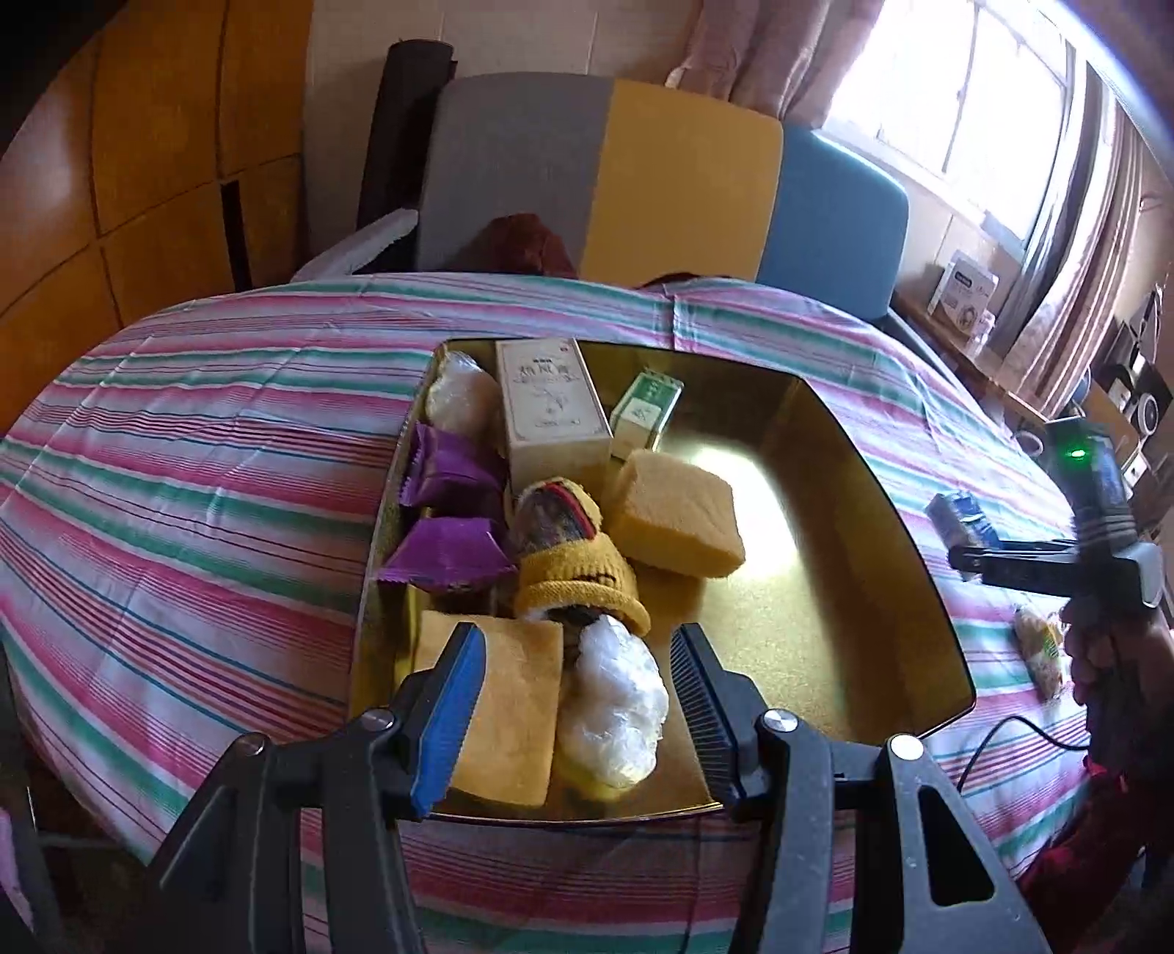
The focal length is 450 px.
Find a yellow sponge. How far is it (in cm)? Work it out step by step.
Location: (670, 511)
Edges: (613, 495), (739, 535)
Apparent size = sqrt((739 - 613)^2 + (535 - 495)^2) = 132 px
Physical size: about 6.7 cm
Depth = focal length * physical size / apparent size = 450 * 6.7 / 132 = 22.8 cm
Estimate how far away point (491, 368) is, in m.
0.284
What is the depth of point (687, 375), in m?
0.315
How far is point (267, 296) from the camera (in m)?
0.429
